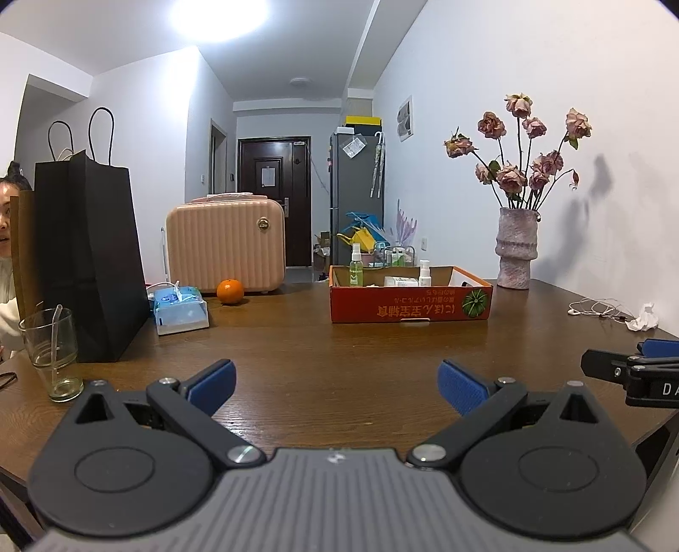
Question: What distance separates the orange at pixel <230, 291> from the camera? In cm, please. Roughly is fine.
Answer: Its depth is about 69 cm.

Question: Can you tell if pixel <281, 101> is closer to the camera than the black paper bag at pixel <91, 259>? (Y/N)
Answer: N.

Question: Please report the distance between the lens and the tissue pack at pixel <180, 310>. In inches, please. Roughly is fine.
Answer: It's roughly 21 in from the lens.

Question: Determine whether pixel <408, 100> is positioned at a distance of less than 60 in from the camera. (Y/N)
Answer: N.

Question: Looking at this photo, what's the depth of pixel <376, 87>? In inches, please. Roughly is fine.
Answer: 131 in.

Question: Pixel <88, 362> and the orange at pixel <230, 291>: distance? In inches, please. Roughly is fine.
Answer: That's roughly 14 in.

